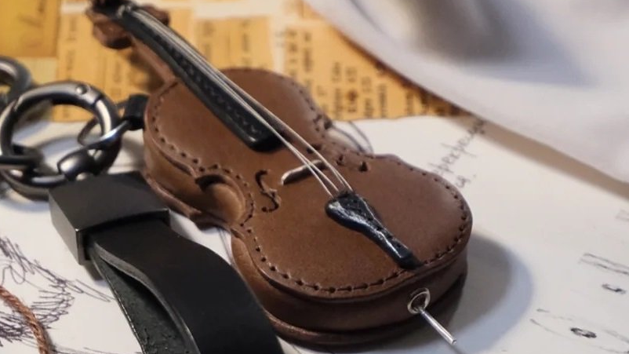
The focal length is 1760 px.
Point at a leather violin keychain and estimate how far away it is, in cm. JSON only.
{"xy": [292, 192], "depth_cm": 33.6}
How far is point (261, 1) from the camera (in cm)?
41.0
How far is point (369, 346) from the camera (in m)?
0.326
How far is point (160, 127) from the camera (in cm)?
35.2
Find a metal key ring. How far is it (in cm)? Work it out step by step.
Location: (72, 158)
Opposite edges: (2, 173), (110, 100)
Size in the image = √((110 − 2)² + (173 − 100)²) = 130 px
Physical size ≈ 2.7 cm
Distance = focal length × physical size ÷ size in the image = 1760 × 2.7 ÷ 130 = 36.6 cm
